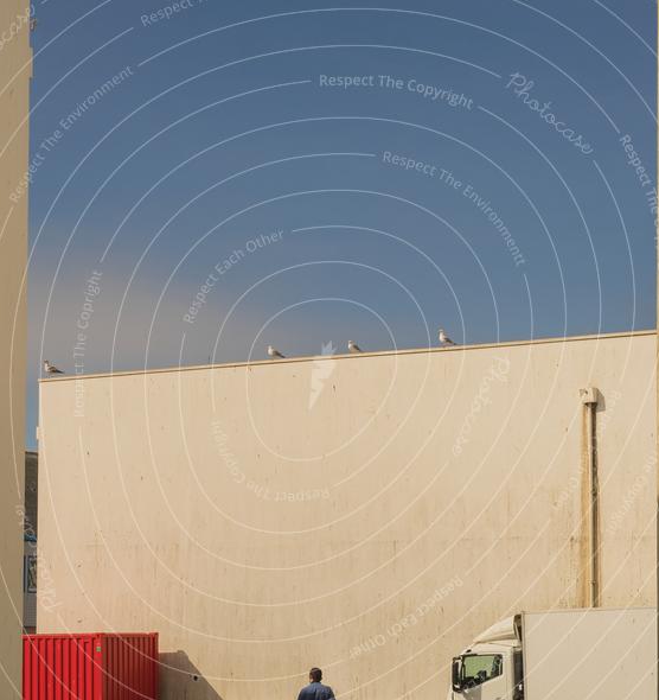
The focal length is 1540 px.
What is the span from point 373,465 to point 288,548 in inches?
121

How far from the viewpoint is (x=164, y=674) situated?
3944 cm

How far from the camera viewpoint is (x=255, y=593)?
3835 centimetres

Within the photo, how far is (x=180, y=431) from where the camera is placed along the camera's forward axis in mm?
39835

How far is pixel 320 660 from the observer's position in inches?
1475

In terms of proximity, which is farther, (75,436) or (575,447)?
(75,436)

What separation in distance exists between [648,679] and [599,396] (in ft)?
21.2

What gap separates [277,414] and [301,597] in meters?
4.59

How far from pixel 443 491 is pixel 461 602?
261 centimetres

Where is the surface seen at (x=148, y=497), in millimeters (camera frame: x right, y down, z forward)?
(-4719, 3851, 40109)

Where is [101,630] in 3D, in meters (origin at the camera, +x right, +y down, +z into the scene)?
(-6.06, 7.44, 40.66)

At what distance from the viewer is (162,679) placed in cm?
3944

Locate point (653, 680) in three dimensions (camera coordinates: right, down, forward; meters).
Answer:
(6.75, 6.88, 31.93)

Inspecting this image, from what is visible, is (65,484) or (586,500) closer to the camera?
(586,500)

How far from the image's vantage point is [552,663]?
32178 millimetres

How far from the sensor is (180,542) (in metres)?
39.5

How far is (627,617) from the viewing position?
3207 cm

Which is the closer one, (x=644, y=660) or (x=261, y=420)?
(x=644, y=660)

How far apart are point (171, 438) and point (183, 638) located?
203 inches

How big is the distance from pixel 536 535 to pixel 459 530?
1.93 m

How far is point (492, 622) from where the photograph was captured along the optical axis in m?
35.6
